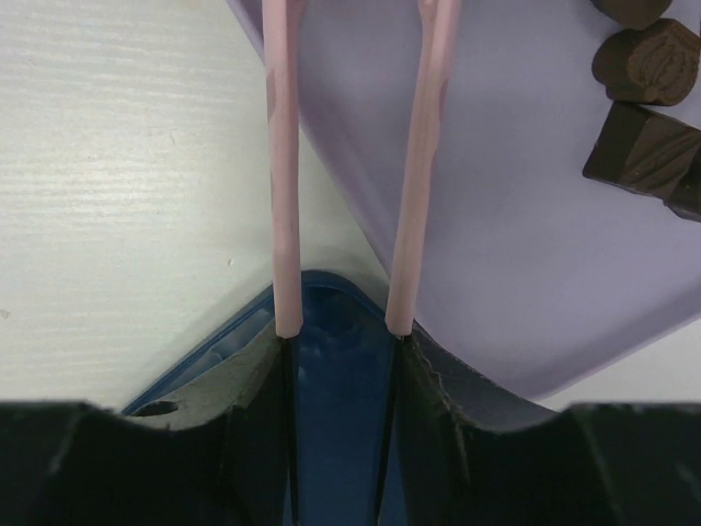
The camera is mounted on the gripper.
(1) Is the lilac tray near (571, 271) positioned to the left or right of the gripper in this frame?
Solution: right
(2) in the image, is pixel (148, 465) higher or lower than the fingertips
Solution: lower
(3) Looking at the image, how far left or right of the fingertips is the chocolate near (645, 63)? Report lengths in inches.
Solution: right: 3.4
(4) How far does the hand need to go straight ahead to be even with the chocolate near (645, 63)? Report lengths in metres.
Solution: 0.049
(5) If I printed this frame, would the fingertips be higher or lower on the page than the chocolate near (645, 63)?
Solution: lower
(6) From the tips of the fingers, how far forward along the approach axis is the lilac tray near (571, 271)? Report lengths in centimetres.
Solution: 3.0
